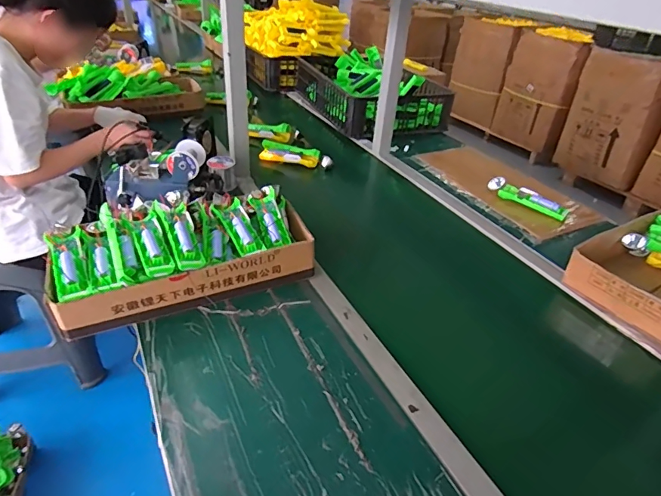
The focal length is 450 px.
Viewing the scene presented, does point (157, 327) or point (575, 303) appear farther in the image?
point (575, 303)

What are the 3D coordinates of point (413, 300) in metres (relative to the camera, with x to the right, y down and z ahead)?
(0.312, 0.197, 1.673)

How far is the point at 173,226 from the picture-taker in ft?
2.410

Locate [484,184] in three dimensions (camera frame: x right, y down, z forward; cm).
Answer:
(41.7, -17.3, 120.5)

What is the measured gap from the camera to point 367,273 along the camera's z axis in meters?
1.786

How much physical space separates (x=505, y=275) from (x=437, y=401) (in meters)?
0.480

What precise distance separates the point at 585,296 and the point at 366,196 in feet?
2.519

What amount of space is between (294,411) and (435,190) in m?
0.778

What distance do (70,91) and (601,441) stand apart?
1833 mm

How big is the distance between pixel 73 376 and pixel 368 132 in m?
1.258

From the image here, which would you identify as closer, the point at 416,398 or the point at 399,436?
the point at 399,436

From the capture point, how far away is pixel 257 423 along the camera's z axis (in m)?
0.582

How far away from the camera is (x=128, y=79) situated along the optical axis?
1443mm

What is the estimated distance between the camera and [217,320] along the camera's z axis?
2.408 feet

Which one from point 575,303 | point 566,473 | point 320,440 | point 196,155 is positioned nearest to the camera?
point 320,440

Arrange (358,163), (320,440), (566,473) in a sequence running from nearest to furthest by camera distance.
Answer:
1. (320,440)
2. (566,473)
3. (358,163)

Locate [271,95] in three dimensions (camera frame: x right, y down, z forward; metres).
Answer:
(-0.250, -0.646, 1.888)

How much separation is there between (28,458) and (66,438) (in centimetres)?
10.4

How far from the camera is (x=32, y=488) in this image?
1.235 m

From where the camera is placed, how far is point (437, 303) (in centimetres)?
161.3

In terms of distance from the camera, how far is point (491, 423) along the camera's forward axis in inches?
53.72

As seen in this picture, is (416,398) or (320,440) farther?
(416,398)

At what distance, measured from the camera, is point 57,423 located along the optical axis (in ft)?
4.545
